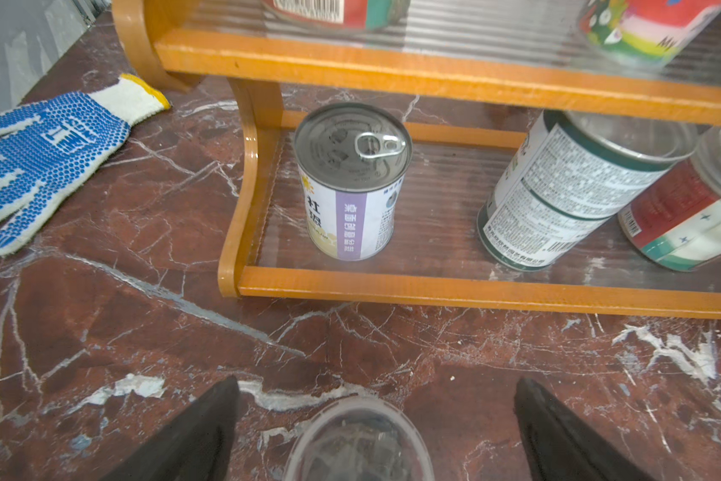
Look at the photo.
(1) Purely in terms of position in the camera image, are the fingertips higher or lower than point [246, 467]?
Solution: Higher
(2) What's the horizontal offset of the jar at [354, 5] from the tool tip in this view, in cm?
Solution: Left 0.9 centimeters
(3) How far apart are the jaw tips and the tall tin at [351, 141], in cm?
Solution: 13.8 centimeters
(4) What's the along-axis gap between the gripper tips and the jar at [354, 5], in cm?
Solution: 9.5 centimeters
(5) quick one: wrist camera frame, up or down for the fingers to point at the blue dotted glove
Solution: Up
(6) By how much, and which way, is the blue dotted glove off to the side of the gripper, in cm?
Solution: Left 30.6 centimeters
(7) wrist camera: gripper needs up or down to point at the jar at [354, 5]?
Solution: Up
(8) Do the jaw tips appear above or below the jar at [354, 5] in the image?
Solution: Below
